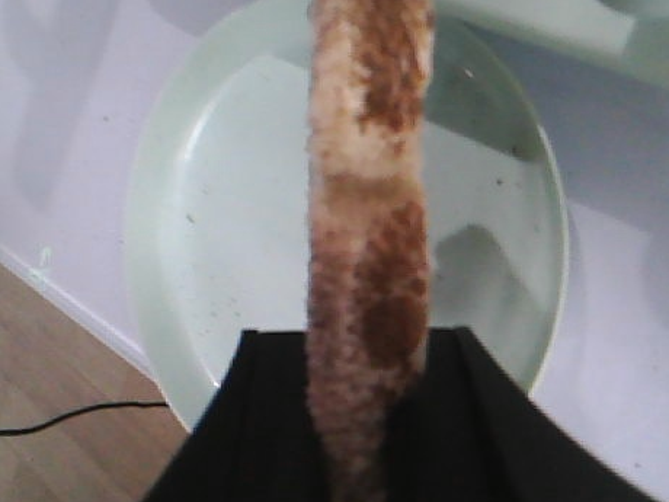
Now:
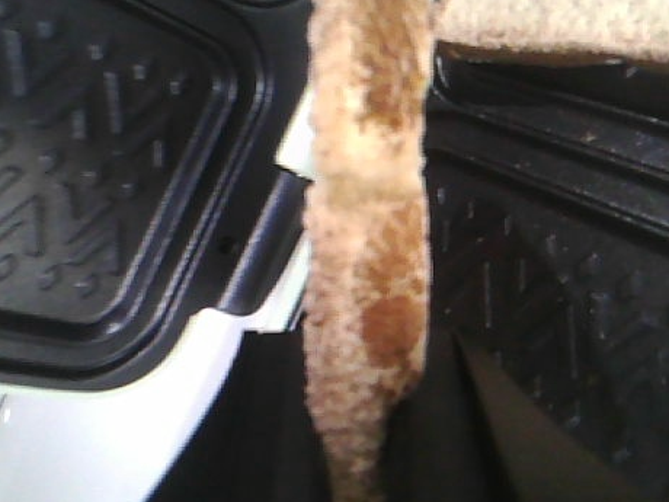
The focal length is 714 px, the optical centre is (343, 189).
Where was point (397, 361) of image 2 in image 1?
moved
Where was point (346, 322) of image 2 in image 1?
moved
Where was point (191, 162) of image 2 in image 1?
out of view
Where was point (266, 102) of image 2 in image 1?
out of view
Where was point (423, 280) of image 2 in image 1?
moved
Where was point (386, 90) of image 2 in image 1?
moved
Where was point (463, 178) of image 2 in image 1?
out of view
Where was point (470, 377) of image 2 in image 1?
on the gripper
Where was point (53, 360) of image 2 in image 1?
out of view
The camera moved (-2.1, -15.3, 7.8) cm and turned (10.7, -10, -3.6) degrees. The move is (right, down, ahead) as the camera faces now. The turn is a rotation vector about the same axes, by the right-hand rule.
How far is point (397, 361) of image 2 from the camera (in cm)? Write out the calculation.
Same point in image 1: it moved, so can't triangulate
Estimated depth: about 10.7 cm
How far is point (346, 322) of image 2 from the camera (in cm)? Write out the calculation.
Same point in image 1: it moved, so can't triangulate
Estimated depth: about 10.4 cm
